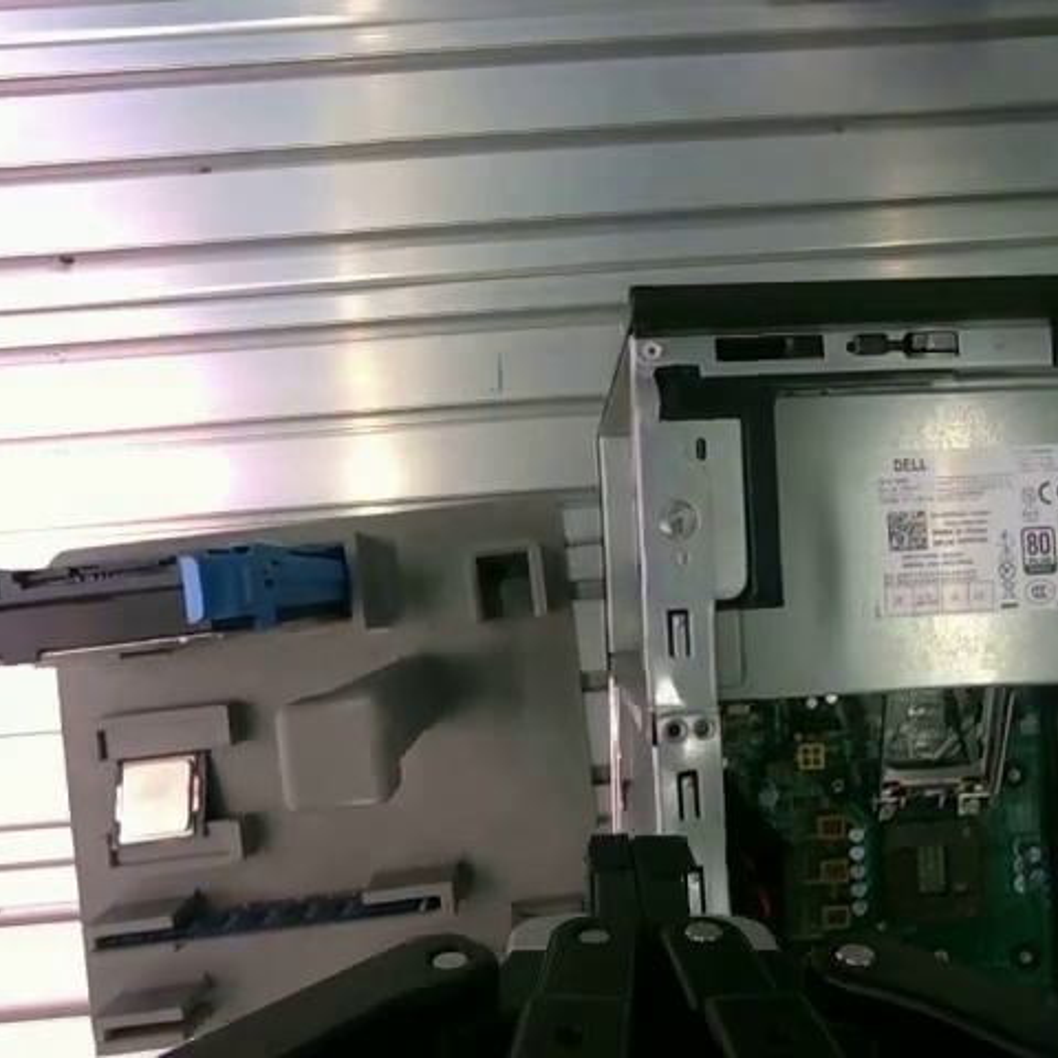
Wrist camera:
**Question:** What distance separates the small silver chip from the camera?
**Answer:** About 355 mm

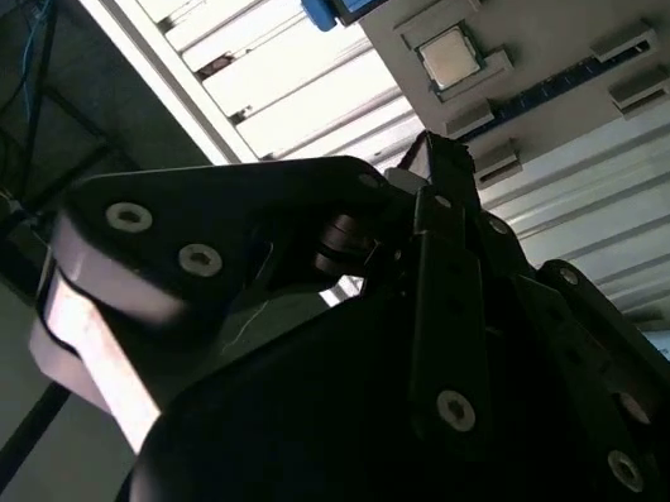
**Question:** What distance separates the small silver chip from the camera?
**Answer:** About 335 mm

